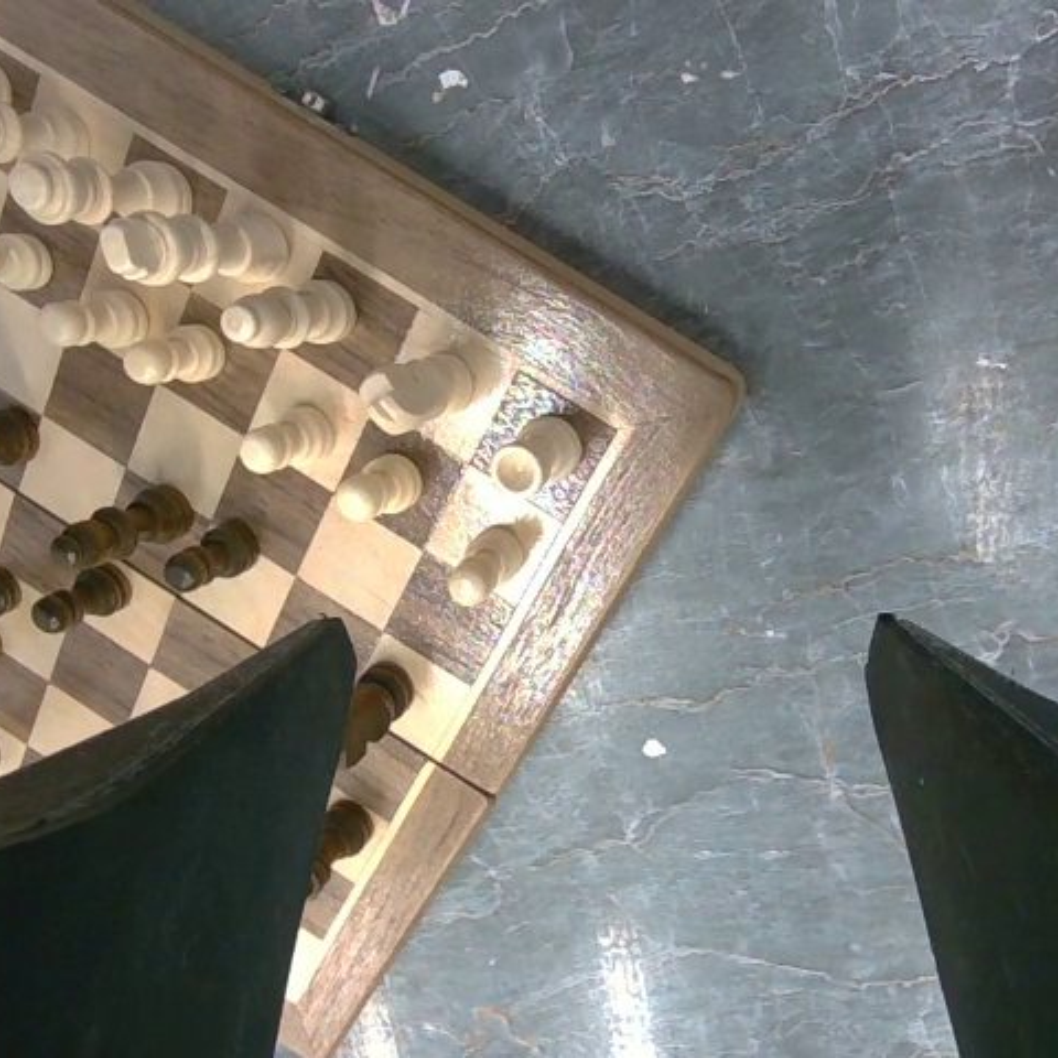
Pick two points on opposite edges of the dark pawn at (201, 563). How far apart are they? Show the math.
True size ≈ 2.8 cm
Endpoints: (166, 581), (255, 536)
Apparent size = √((255 − 166)² + (581 − 536)²) = 100 px
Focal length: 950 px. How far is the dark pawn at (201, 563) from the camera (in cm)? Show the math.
Depth = focal length × true size ÷ apparent size = 950 × 2.8 ÷ 100 = 26.6 cm
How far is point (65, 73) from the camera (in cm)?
25.2
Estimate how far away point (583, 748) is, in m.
0.306
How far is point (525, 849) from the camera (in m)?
0.322
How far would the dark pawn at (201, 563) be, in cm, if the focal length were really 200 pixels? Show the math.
Depth = focal length × true size ÷ apparent size = 200 × 2.8 ÷ 100 = 5.6 cm
